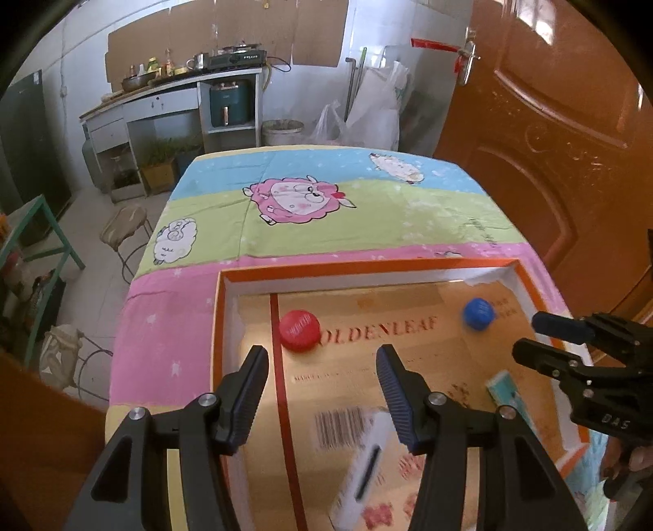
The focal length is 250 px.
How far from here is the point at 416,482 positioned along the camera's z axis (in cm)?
11.9

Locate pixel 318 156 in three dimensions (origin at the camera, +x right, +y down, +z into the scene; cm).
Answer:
(-0.9, -21.1, 36.9)

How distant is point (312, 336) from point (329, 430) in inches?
2.54

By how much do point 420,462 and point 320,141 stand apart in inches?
45.52

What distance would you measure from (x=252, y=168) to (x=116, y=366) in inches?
12.29

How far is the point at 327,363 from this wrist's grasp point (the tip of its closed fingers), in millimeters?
41

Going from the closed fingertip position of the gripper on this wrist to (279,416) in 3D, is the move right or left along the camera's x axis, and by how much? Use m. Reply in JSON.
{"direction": "left", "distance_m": 0.028}

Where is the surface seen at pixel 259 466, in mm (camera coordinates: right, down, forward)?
(-40, 110, 121)

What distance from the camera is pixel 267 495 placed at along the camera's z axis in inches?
4.32

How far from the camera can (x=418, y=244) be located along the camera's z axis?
0.258 m

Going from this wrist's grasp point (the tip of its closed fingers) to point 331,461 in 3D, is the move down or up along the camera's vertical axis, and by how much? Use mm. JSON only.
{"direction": "down", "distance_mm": 73}

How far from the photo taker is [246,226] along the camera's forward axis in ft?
0.824

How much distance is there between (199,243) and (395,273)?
19.1 centimetres

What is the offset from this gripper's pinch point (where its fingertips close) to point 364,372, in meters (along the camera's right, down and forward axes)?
(0.028, 0.025, 0.035)

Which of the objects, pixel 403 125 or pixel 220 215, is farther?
pixel 403 125

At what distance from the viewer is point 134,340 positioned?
157 mm

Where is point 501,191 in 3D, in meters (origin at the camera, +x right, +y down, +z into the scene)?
(0.522, -0.278, 0.563)

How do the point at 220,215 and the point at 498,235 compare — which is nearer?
the point at 220,215

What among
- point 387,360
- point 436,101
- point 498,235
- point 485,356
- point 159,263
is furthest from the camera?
point 436,101

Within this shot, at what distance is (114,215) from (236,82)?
1151 mm

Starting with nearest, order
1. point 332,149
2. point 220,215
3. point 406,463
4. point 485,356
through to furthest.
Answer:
point 406,463 → point 485,356 → point 220,215 → point 332,149

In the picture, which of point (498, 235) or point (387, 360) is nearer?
point (387, 360)

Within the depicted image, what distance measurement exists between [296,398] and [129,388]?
0.129 metres

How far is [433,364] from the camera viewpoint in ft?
0.559

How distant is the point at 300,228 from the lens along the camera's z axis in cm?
25.5

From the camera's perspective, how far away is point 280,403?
0.482 feet

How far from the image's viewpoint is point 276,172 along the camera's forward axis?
0.326 meters
